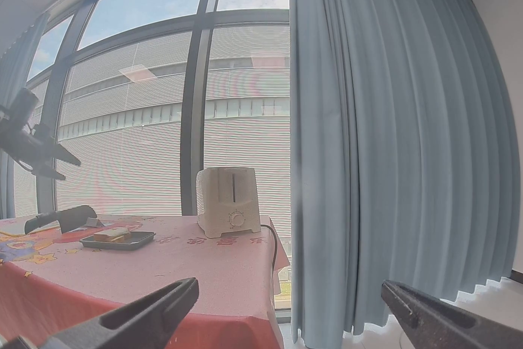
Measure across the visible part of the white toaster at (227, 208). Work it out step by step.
Physical span: about 15.3 cm
Endpoints: (224, 167), (229, 232)
Apparent span = sqrt((229 - 224)^2 + (232 - 167)^2) = 65 px
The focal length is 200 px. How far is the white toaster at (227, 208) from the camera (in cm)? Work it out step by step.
Distance = focal length * physical span / apparent span = 200 * 15.3 / 65 = 47.1 cm
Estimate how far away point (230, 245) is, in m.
0.379
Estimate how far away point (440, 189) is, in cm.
96.6
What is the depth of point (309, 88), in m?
0.833
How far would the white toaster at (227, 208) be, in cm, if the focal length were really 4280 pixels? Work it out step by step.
Distance = focal length * physical span / apparent span = 4280 * 15.3 / 65 = 1007.4 cm
